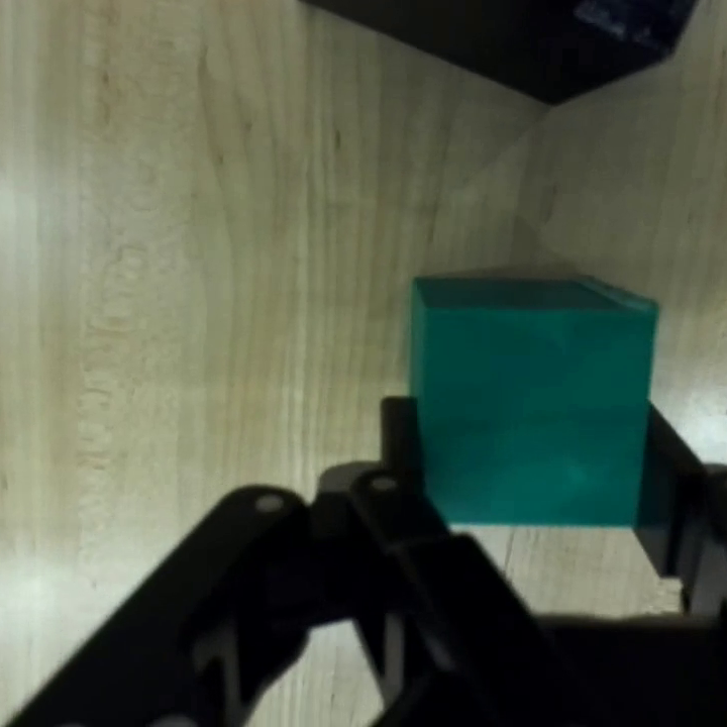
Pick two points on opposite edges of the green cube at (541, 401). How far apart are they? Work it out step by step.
True size ≈ 4.5 cm
Edge pixels: (415, 400), (649, 403)
Size in the image = √((649 - 415)² + (403 - 400)²) = 234 px
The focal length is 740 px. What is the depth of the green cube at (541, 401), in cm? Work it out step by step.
Depth = focal length · true size / size in the image = 740 · 4.5 / 234 = 14.2 cm
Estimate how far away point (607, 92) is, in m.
0.18
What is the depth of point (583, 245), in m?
0.19
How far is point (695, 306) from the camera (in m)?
0.19
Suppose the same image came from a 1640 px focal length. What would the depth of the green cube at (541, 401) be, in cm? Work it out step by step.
Depth = focal length · true size / size in the image = 1640 · 4.5 / 234 = 31.5 cm
